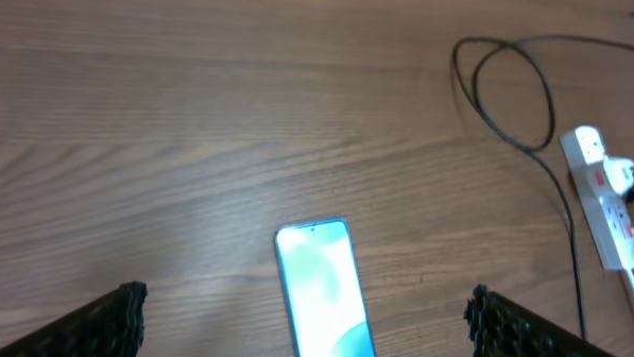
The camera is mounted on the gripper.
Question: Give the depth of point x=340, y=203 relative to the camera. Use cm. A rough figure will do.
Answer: Around 36 cm.

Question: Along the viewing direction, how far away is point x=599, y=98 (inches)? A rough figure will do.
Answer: Looks like 24 in.

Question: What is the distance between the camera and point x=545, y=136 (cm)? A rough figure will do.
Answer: Looks like 52 cm.

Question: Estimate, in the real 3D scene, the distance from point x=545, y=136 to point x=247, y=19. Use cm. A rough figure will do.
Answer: Just about 46 cm.

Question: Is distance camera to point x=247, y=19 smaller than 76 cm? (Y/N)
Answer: Y

